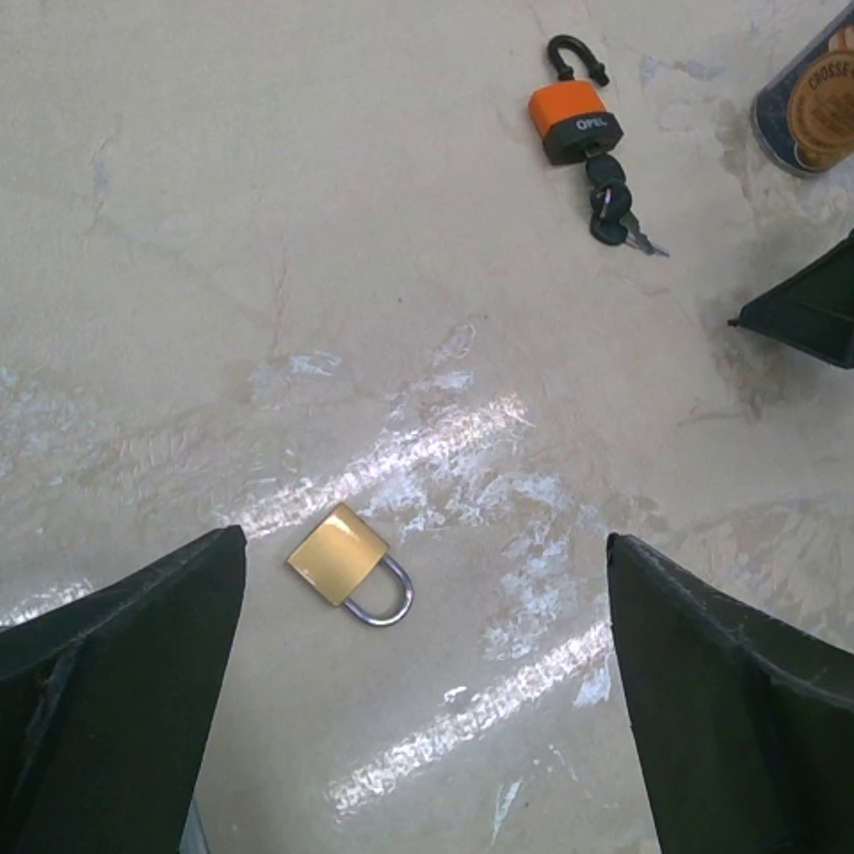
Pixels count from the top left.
Say the orange-bodied padlock @ <575, 123> is blown rightward. Does it drift toward the edge or the middle of the image? the edge
If I drag the orange-bodied padlock @ <575, 123> straight toward the small brass padlock @ <340, 552>, which way does it move in the image, right or left? left
